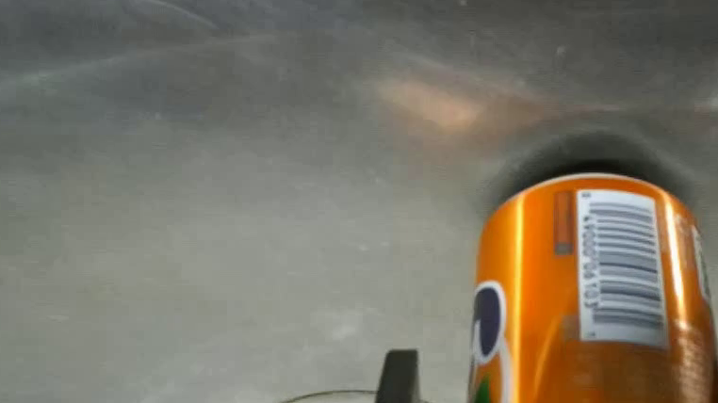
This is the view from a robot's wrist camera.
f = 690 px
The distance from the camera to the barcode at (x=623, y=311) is 5.6 inches.
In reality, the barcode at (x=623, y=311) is 0.7 inches wide.
